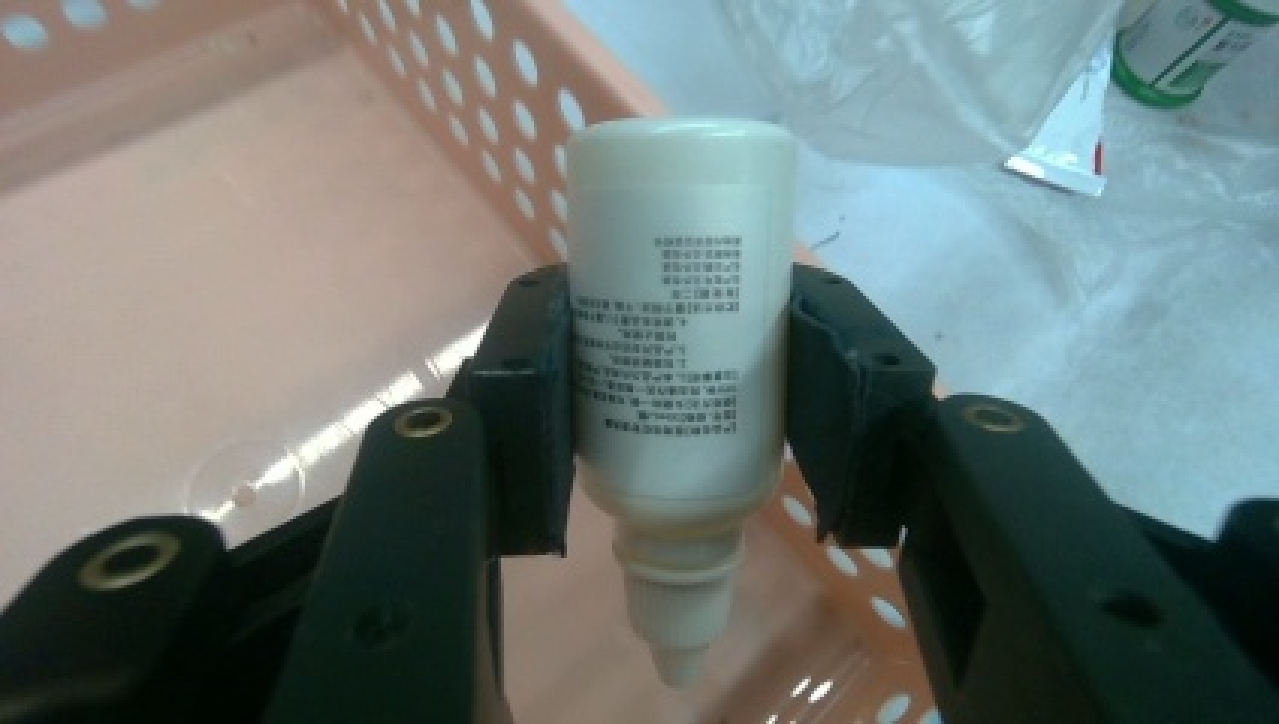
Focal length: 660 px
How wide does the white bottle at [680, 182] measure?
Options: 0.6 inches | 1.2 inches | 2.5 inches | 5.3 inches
1.2 inches
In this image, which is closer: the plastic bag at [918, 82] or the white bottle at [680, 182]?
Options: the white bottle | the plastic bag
the white bottle
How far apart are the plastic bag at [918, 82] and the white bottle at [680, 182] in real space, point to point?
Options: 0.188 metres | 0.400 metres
0.188 metres
